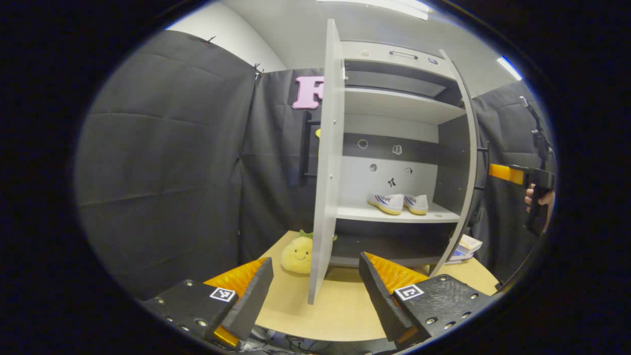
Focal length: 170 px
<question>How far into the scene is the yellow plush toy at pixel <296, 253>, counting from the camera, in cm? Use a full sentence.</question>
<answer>In this image, the depth of the yellow plush toy at pixel <296, 253> is roughly 68.7 cm.</answer>
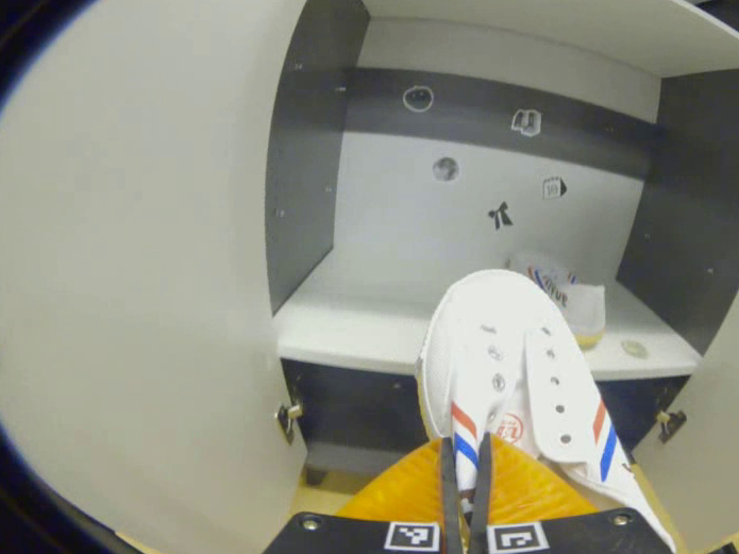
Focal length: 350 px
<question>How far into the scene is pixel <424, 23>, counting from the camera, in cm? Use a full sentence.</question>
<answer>In this image, the depth of pixel <424, 23> is roughly 21.3 cm.</answer>
